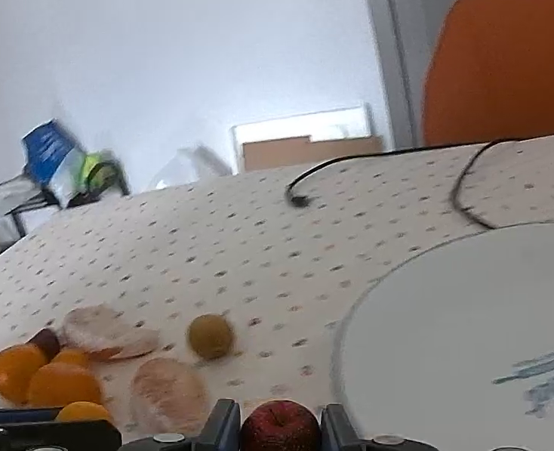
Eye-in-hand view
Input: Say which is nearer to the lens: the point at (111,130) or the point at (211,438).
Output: The point at (211,438)
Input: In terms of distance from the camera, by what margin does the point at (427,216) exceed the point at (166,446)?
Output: 33.1 centimetres
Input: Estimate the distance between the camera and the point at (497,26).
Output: 68.1 centimetres
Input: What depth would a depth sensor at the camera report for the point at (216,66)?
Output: 182.6 centimetres
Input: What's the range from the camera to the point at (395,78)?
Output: 168.3 centimetres
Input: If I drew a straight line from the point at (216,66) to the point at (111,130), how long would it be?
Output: 48.9 centimetres
